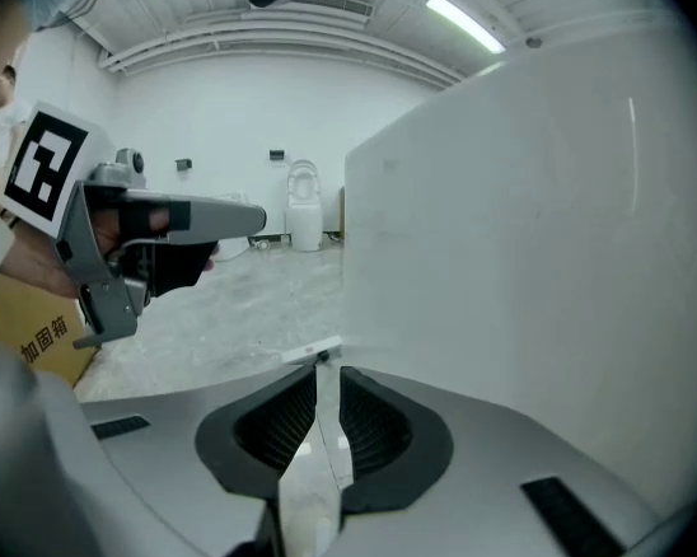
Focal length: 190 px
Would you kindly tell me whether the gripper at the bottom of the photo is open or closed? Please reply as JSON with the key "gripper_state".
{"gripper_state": "open"}
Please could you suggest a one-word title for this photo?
Gripper
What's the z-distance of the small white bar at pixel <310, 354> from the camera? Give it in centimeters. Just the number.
52.4
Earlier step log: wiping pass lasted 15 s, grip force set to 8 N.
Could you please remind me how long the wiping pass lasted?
It lasted 15 s.
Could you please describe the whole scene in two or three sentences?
The view looks out over a gripper into a white-walled room with a pale, shiny floor and pipes along the ceiling. On the left, a hand holds a grey device with a black-and-white square marker, above a yellowish-brown box with Chinese characters. A large smooth white surface fills the right side, and a tall white object with a rounded top stands by the far wall.
